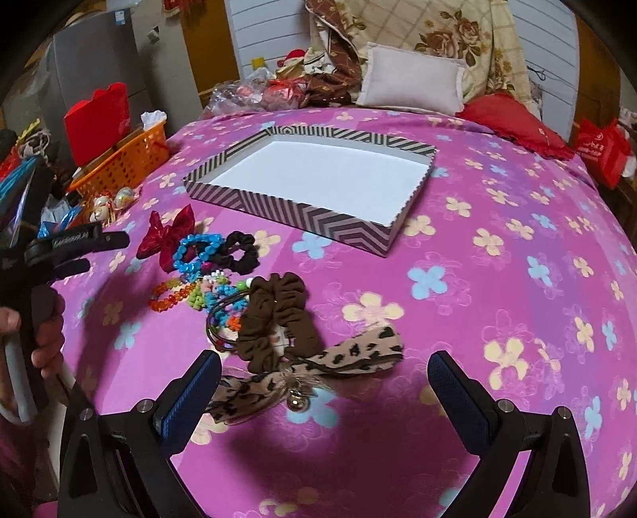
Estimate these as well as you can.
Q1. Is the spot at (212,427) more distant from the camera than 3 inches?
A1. Yes

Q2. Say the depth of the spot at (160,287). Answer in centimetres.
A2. 22.7

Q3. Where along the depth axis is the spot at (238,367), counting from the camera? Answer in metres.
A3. 0.170

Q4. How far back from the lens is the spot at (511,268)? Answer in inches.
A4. 7.7

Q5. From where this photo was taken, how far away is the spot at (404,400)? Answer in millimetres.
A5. 143

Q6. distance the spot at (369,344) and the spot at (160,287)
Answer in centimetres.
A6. 22.5

